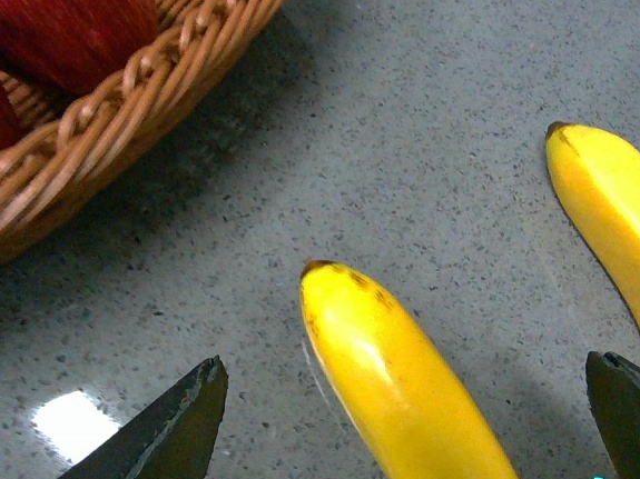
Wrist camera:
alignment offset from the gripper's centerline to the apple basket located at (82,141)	left 8.8 centimeters and up 3.8 centimeters
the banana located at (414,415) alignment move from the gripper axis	right 1.0 centimeters and down 3.7 centimeters
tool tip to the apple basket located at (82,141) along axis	5.3 centimeters
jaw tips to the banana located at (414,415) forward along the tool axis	2.0 centimeters
